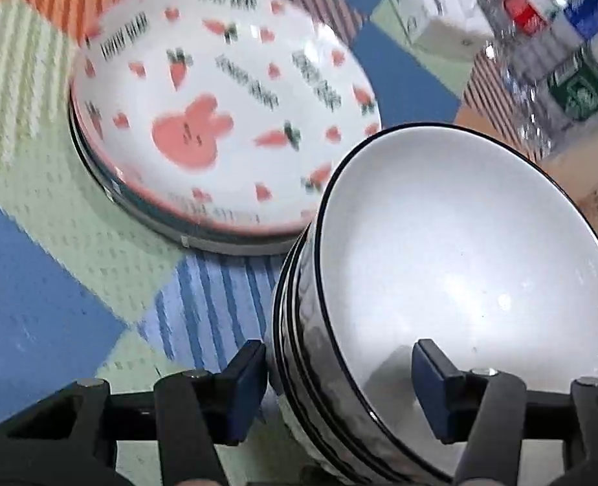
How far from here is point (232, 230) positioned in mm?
237

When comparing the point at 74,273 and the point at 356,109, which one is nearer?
the point at 74,273

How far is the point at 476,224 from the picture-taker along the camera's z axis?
17.4cm

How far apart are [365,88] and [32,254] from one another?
0.240 meters

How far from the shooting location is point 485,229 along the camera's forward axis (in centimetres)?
17.4

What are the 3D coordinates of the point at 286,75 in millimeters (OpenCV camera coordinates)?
(-10, -120, 332)

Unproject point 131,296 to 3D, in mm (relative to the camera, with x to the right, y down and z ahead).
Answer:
(-91, 29, 252)

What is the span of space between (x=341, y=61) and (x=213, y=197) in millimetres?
147

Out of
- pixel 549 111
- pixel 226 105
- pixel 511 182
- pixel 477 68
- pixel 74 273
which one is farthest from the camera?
pixel 477 68

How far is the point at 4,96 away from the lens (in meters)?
0.260

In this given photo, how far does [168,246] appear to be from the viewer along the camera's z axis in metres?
0.272

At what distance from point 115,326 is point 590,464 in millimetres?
232

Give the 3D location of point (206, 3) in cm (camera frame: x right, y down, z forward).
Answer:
(-6.8, -16.9, 30.9)

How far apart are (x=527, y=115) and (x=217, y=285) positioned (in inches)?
15.11

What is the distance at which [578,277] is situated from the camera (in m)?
0.159

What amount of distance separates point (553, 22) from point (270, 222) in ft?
1.361

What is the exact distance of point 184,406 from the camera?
88 mm

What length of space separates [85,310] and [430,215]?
180mm

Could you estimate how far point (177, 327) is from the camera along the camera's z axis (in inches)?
10.06

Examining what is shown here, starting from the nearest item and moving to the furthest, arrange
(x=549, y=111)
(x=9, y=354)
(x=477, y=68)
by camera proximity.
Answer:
(x=9, y=354)
(x=549, y=111)
(x=477, y=68)

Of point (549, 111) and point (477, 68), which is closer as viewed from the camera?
point (549, 111)

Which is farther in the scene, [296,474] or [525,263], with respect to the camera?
[296,474]

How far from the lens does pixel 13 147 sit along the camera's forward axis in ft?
0.824
